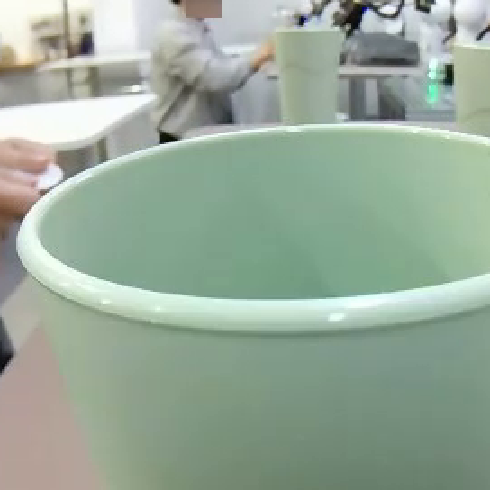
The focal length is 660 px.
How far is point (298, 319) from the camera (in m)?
0.06
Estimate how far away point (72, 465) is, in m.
0.28
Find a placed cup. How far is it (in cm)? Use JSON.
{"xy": [308, 53], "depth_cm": 76.6}
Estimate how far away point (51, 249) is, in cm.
8.5
